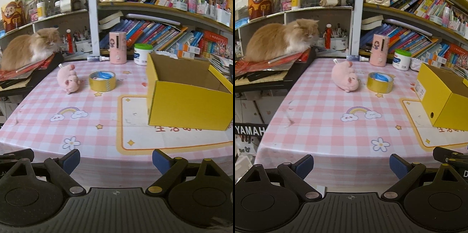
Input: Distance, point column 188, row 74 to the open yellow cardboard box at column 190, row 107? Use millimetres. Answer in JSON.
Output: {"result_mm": 215}
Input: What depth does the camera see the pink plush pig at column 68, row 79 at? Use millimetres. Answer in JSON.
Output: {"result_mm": 397}
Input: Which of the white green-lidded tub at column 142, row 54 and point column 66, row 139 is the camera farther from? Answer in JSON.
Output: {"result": "white green-lidded tub at column 142, row 54"}
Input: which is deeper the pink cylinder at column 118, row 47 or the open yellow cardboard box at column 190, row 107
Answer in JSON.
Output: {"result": "pink cylinder"}
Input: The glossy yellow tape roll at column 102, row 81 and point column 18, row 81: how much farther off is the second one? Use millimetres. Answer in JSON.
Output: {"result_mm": 108}
